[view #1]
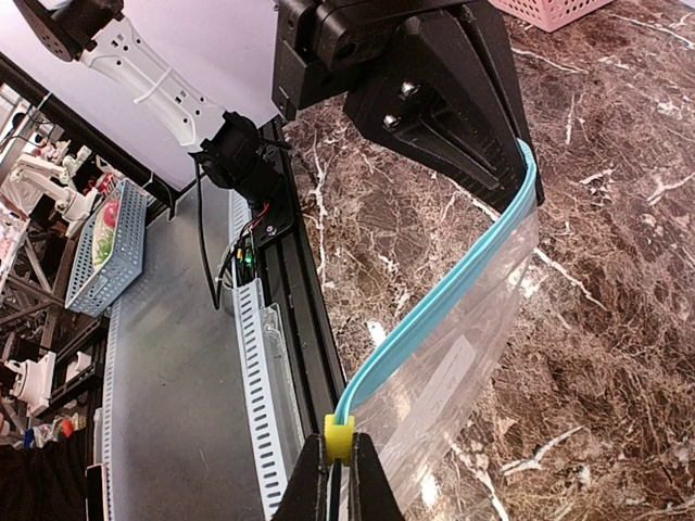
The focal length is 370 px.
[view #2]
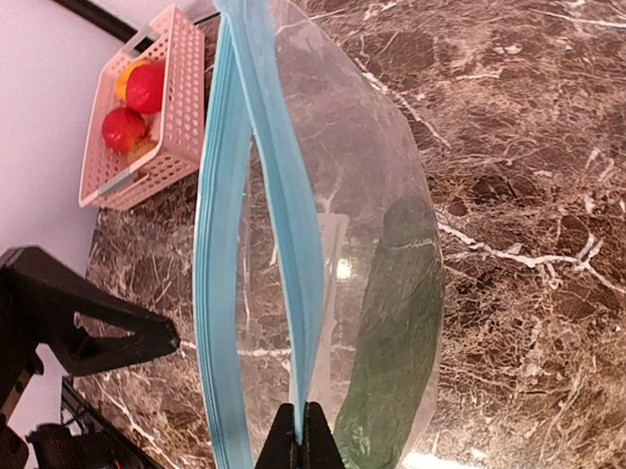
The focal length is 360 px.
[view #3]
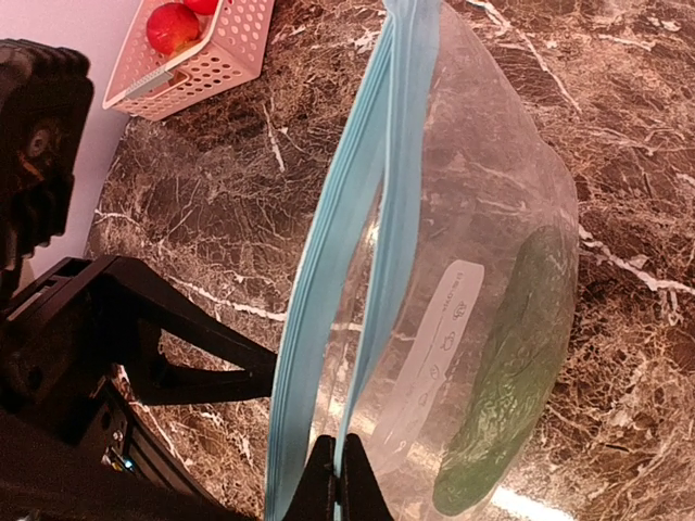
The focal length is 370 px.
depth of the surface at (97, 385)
0.120 m

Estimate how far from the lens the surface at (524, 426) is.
0.195 m

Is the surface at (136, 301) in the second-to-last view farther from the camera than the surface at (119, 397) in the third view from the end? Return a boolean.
false

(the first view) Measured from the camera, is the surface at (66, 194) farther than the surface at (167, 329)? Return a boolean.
true

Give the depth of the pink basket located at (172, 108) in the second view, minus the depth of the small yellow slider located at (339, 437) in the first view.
0.319 m

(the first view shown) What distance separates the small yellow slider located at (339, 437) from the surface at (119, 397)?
0.621 m

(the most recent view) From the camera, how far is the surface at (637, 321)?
0.170 m

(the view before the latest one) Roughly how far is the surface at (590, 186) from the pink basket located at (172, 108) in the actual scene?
0.455 m

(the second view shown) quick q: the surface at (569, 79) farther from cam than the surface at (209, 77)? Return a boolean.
false

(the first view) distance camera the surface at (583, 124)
0.331 m

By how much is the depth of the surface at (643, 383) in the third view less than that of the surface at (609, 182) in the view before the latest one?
0.062 m

